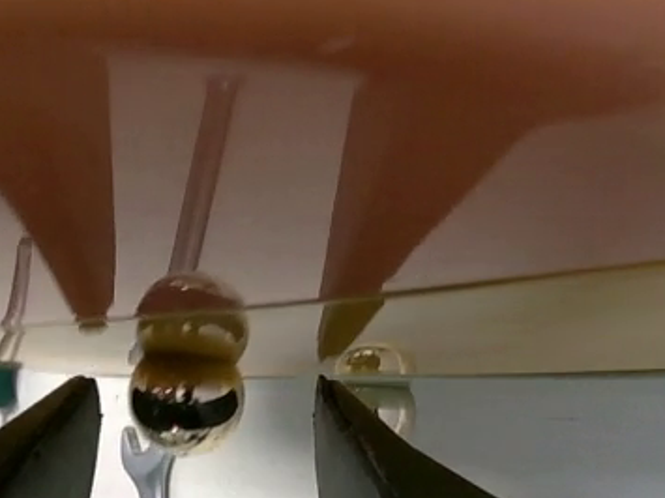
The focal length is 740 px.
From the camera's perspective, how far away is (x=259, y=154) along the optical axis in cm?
6.9

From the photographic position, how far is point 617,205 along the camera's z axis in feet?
0.26

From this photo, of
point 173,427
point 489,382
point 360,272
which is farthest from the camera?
point 489,382

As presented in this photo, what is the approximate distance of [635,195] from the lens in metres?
0.08

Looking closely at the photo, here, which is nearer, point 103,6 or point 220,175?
point 103,6

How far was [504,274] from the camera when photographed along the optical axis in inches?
3.97

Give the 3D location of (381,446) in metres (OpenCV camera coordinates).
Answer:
(0.007, 0.029, 0.106)

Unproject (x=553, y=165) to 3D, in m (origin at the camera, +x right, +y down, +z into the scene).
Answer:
(0.020, -0.008, 0.072)

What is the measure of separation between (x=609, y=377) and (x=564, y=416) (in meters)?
0.02

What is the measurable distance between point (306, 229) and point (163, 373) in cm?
6.1

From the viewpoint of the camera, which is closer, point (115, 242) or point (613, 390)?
point (115, 242)

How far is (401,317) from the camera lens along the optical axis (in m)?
0.13

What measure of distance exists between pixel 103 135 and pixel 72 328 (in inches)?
2.86

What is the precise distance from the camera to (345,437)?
111 mm

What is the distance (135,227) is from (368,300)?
43 millimetres

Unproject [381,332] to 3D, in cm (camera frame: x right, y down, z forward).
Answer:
(0.9, 1.6, 14.3)

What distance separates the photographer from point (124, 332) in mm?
132

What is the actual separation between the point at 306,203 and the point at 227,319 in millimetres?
49

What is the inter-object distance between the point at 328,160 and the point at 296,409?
228 mm

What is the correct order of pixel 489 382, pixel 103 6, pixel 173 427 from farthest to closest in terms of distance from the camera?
1. pixel 489 382
2. pixel 173 427
3. pixel 103 6

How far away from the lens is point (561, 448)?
0.761 ft

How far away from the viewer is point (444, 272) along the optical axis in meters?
0.10

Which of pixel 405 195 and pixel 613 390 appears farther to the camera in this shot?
pixel 613 390
